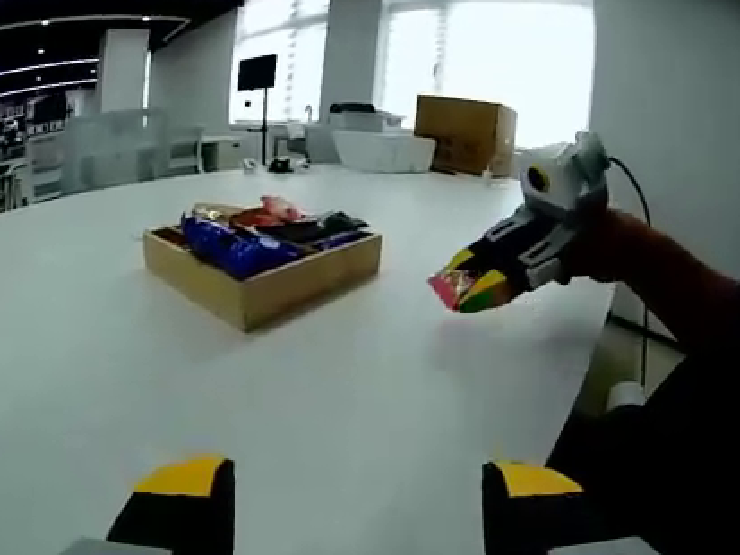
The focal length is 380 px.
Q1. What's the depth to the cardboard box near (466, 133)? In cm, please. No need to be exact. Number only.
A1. 175

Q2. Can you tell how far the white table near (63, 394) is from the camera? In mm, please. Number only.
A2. 188

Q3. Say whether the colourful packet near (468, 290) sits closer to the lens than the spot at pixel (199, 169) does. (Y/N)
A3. Y

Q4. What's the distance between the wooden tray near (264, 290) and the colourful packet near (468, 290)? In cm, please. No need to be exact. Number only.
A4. 17

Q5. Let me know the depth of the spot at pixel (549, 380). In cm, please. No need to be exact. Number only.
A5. 27

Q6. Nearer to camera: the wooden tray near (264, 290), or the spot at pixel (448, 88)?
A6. wooden tray near (264, 290)

